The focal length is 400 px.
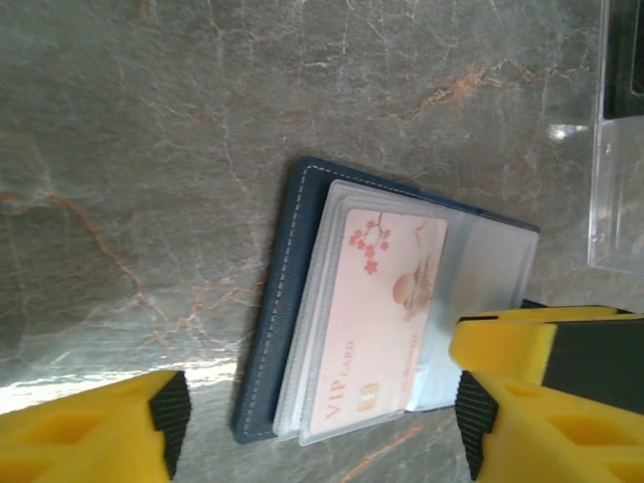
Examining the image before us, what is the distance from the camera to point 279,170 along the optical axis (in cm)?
12.9

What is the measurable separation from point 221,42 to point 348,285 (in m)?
0.087

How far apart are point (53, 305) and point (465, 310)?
0.165 metres

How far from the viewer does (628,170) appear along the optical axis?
26.2 centimetres

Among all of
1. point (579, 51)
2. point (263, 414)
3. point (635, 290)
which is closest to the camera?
point (263, 414)

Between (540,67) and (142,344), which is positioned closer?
(142,344)

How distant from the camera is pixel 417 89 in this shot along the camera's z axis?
0.152 meters

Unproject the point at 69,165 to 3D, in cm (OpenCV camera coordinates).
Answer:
(-6.2, -1.9, 9.8)

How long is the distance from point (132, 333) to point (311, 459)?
0.100 m

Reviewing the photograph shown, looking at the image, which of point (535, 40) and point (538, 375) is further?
point (535, 40)

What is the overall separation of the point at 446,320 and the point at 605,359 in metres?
0.068

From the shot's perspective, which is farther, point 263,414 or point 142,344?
point 263,414

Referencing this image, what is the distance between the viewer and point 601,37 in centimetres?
21.3

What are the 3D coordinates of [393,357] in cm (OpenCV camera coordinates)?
(3.2, 4.8, 16.5)

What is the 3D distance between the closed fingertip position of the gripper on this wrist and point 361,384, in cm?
6.9

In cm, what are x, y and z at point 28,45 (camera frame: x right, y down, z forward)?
(-6.5, -4.4, 8.8)

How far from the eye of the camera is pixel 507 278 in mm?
207

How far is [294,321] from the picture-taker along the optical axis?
0.139 meters

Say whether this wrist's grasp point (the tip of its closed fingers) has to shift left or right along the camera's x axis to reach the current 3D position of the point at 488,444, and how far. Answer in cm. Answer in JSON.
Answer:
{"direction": "right", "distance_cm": 3.3}

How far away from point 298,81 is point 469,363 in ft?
0.380

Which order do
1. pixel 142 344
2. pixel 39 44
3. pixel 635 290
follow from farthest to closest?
1. pixel 635 290
2. pixel 142 344
3. pixel 39 44

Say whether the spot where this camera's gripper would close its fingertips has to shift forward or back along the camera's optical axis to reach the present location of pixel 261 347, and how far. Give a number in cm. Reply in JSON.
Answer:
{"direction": "forward", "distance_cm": 4.2}

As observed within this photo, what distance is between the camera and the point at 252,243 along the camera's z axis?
5.10 inches

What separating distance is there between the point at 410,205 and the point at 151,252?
9.3 cm

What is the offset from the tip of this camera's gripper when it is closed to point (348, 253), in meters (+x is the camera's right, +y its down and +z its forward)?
(0.010, -0.031, 0.045)

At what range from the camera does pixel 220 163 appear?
11.8 cm

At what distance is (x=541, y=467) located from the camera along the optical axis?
0.060 meters
